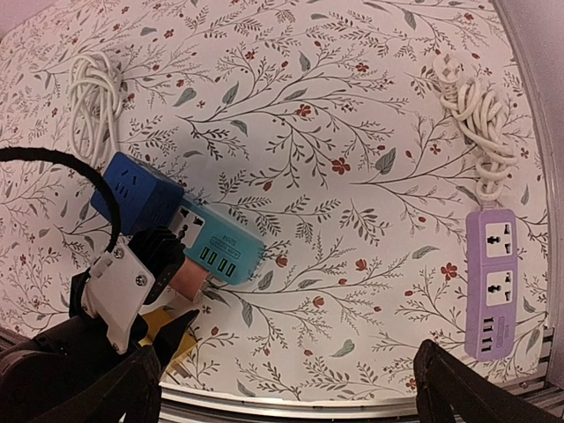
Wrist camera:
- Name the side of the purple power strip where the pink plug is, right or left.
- left
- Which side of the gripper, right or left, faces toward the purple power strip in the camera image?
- right
